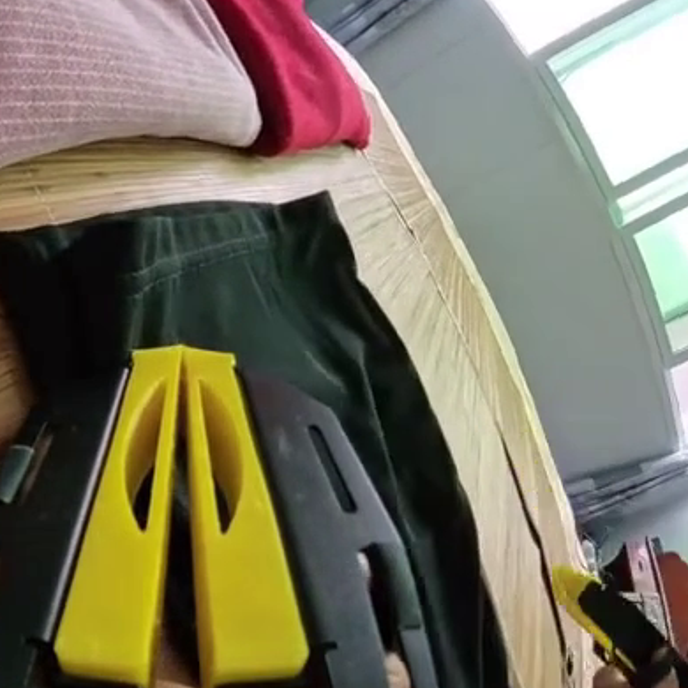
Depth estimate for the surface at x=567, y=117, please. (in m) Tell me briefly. Around 2.96 m.
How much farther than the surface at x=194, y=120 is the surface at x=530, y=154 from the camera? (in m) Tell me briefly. by 2.72 m
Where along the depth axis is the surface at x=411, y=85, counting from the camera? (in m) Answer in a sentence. That's 3.12 m.
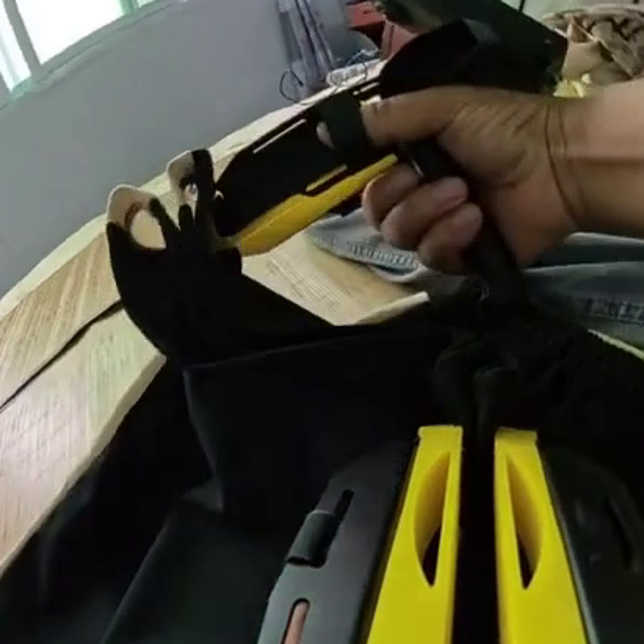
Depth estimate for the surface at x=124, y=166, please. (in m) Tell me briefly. Around 2.98 m.
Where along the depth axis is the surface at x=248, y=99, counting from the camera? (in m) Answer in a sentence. That's 3.05 m.
